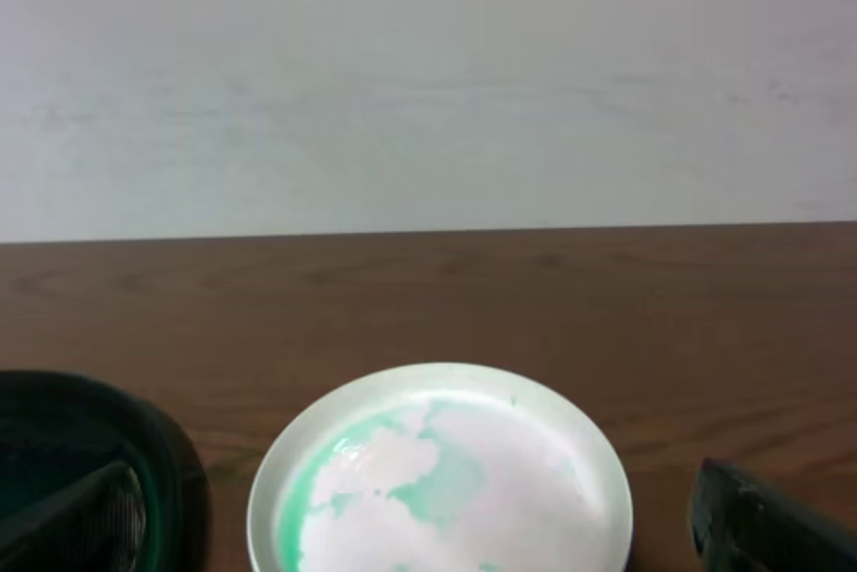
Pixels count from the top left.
**Question:** How far ahead of the fingertips, along the approach axis, is the plate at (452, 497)?
**Answer:** ~15 centimeters

**Question:** Left or right: where is the plate relative to the jaws?
**Answer:** right

